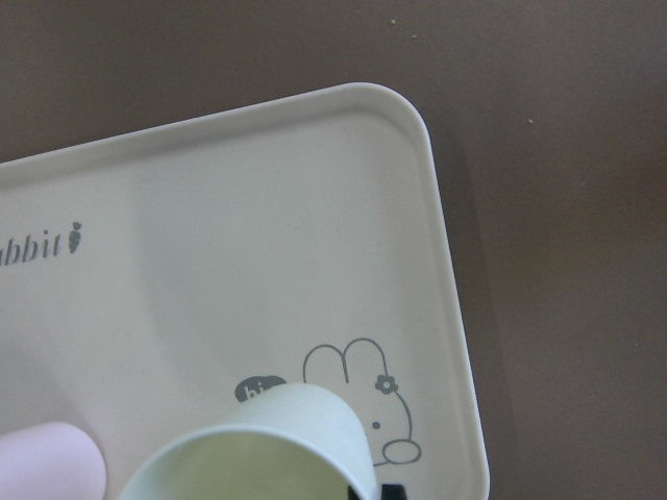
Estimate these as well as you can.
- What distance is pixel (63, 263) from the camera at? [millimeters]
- I'd say 265 mm.
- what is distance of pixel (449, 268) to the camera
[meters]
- I'd say 0.228 m.
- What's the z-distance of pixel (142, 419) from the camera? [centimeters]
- Maybe 25.7 cm.
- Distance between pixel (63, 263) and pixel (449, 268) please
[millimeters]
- I'd say 207 mm.
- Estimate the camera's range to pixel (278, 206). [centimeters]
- Somewhere near 24.5 cm.
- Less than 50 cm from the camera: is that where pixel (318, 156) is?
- yep
